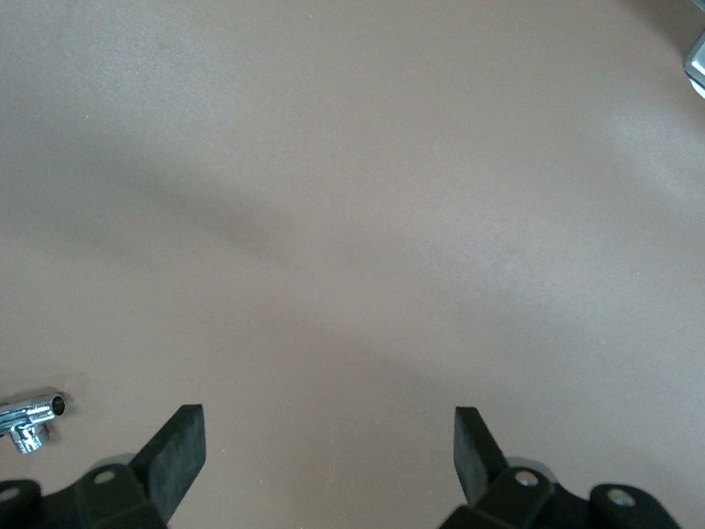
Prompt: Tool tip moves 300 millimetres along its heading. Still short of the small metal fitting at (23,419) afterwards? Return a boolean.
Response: false

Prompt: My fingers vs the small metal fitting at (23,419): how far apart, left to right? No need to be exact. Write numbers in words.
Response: two hundred thirty millimetres to the left

